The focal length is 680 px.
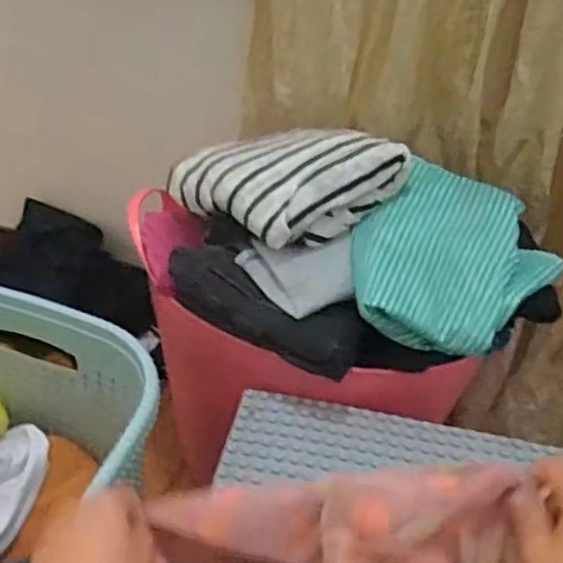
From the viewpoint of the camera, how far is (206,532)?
498 millimetres

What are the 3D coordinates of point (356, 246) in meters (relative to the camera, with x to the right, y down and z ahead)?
(0.080, -0.037, 0.727)

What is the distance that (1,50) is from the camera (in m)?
1.201

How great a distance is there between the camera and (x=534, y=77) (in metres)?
0.764

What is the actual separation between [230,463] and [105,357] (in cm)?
19.3

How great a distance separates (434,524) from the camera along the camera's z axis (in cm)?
44.0

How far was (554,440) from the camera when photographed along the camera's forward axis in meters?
0.928

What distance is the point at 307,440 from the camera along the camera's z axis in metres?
0.703

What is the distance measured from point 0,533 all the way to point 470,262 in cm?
57.9

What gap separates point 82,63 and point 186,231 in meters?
0.544

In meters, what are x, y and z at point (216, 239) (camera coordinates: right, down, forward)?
(-0.079, -0.050, 0.828)

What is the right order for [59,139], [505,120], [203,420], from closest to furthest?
1. [505,120]
2. [203,420]
3. [59,139]

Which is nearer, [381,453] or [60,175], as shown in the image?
[381,453]

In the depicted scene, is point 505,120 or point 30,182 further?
point 30,182

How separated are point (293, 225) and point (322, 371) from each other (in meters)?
0.155

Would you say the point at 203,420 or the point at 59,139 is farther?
the point at 59,139

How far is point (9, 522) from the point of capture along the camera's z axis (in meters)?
0.721

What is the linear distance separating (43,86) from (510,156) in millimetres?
853

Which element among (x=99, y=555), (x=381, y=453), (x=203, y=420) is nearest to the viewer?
(x=99, y=555)

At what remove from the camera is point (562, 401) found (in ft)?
3.002

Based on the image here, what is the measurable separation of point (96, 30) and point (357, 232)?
30.39 inches

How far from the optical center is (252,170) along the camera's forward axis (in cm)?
75.3

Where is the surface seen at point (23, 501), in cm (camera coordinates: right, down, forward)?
(-28.5, 24.3, 74.2)
